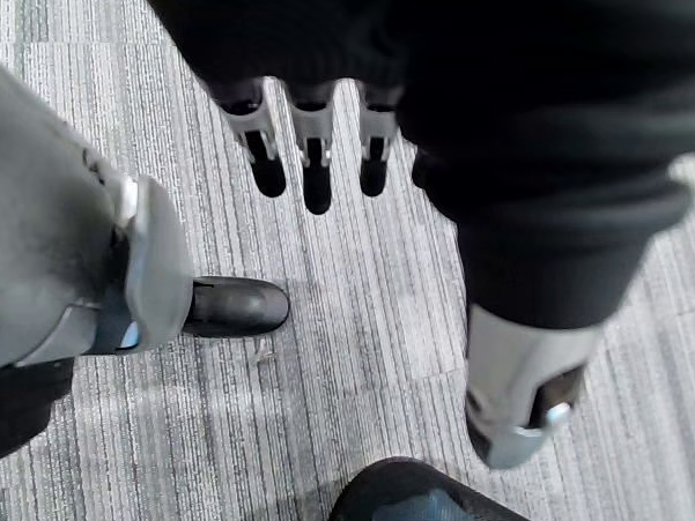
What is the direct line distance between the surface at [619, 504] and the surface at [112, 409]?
0.697 meters

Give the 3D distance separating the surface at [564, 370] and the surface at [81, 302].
0.144 meters

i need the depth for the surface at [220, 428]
0.433 meters

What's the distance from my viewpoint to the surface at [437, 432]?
0.486 meters

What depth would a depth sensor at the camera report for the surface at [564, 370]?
0.076 meters

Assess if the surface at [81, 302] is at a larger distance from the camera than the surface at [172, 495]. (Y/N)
N

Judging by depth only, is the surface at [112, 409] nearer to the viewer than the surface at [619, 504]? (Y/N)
Y

